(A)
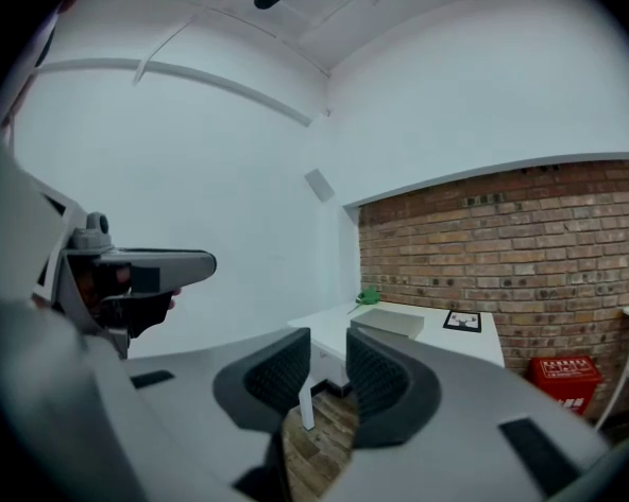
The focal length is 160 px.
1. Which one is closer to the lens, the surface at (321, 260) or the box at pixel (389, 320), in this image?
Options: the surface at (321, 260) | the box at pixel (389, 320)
the box at pixel (389, 320)
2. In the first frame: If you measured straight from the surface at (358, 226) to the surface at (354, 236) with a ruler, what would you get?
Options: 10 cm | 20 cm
10 cm
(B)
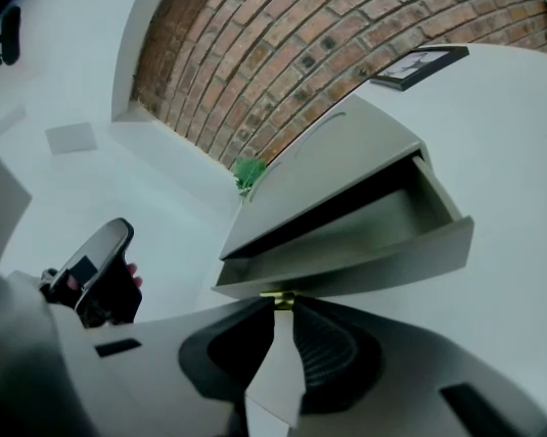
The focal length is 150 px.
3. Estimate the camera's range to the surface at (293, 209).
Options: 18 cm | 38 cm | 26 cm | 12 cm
12 cm
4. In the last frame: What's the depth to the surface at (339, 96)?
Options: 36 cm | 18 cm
36 cm
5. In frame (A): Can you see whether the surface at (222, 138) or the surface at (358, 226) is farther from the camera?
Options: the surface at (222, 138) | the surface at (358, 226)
the surface at (358, 226)
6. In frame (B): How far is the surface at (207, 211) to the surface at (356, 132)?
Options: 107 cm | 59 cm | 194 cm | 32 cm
59 cm
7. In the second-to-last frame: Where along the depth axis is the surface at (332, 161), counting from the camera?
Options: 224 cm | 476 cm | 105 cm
105 cm
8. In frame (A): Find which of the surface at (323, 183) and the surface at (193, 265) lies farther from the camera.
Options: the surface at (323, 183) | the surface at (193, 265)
the surface at (323, 183)
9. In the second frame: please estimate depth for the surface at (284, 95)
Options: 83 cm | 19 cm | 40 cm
40 cm
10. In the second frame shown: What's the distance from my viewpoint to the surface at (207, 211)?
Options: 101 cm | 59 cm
59 cm
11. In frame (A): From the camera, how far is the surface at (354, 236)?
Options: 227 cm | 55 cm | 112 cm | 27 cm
112 cm
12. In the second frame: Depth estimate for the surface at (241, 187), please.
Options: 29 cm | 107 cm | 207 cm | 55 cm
55 cm
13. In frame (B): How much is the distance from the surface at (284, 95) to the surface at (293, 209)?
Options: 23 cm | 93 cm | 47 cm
47 cm
